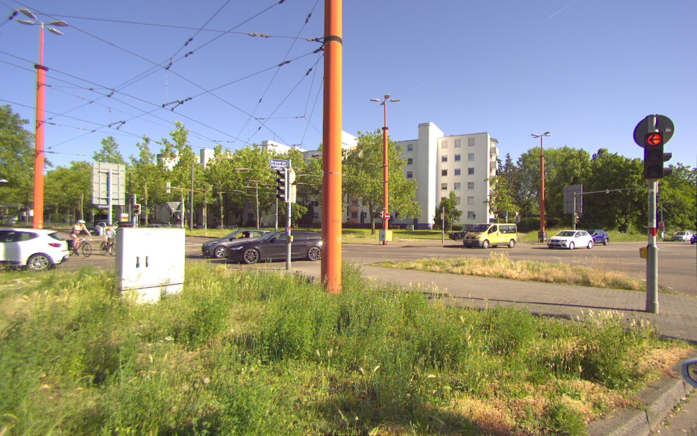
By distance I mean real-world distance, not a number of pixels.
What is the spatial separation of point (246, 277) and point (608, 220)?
226 feet

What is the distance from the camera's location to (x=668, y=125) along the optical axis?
6.53 m

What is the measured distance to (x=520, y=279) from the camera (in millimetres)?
10016

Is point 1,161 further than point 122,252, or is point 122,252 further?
point 1,161

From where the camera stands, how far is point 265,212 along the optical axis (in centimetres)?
7557

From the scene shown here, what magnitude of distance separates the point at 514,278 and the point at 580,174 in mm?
65349

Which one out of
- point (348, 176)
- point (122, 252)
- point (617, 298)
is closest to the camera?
point (122, 252)

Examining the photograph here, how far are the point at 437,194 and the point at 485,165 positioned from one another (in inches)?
414

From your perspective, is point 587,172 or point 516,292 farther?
point 587,172

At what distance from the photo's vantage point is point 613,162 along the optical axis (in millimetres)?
57468

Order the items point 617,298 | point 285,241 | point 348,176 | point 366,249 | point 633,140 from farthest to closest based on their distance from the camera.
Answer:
point 348,176 > point 366,249 > point 285,241 > point 617,298 > point 633,140

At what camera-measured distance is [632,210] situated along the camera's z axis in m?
66.5

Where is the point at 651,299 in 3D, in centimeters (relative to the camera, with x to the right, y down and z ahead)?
(614, 155, 730)

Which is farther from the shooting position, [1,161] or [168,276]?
[1,161]

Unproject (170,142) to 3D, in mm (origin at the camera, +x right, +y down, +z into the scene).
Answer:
(-22453, -9363, 44430)

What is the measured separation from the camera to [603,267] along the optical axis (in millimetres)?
10581

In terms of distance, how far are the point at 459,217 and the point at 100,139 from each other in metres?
63.2

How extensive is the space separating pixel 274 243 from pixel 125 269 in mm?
9367

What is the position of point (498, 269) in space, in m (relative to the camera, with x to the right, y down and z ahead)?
(4.71, 1.48, 11.40)

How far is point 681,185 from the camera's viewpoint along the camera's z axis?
67.8 metres

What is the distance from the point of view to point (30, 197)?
1979 cm

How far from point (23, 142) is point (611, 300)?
7616 centimetres

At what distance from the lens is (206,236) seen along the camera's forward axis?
36913 millimetres
